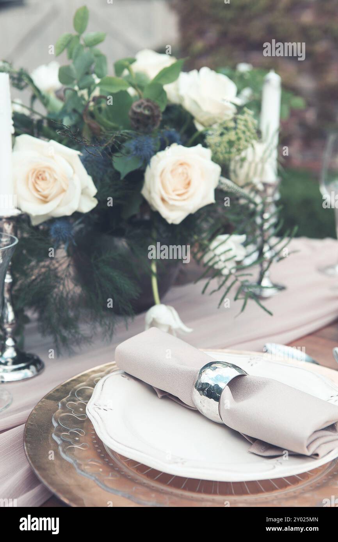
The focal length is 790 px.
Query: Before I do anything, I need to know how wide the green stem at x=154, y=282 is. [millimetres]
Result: 6mm.
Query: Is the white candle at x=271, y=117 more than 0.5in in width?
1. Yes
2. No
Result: 1. Yes
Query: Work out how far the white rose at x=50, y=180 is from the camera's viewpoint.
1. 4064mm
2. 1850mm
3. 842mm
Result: 3. 842mm
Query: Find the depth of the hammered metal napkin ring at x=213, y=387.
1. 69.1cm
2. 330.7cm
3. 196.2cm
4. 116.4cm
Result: 1. 69.1cm
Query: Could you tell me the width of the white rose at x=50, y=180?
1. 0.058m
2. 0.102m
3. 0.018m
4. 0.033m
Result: 2. 0.102m
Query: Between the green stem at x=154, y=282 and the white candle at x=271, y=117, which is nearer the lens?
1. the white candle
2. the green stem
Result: 2. the green stem
